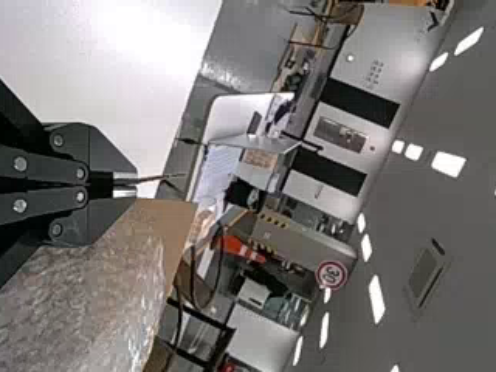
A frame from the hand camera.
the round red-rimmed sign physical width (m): 0.45
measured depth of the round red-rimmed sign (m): 5.20
